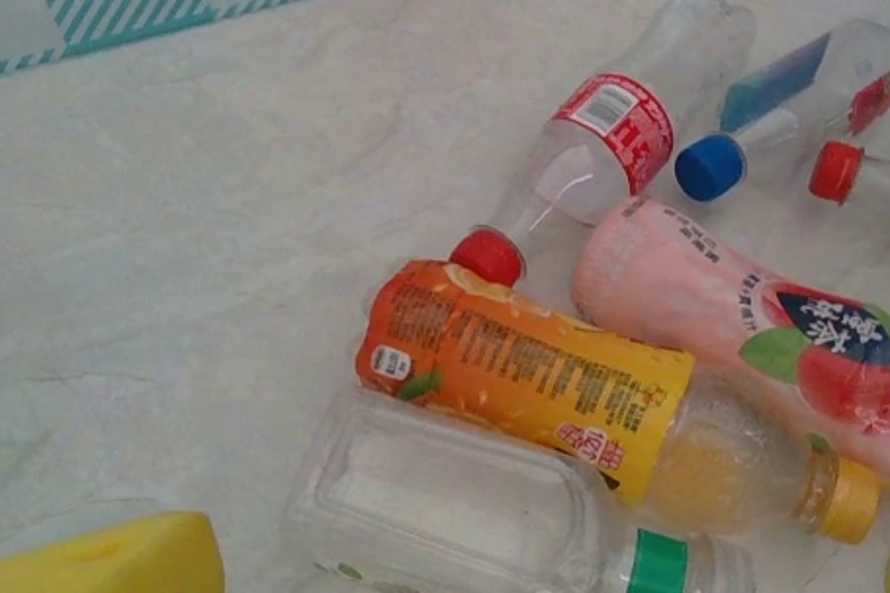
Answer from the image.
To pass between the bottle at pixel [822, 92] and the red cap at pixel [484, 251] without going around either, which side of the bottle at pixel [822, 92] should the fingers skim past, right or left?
left
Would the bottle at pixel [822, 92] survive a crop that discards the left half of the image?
yes
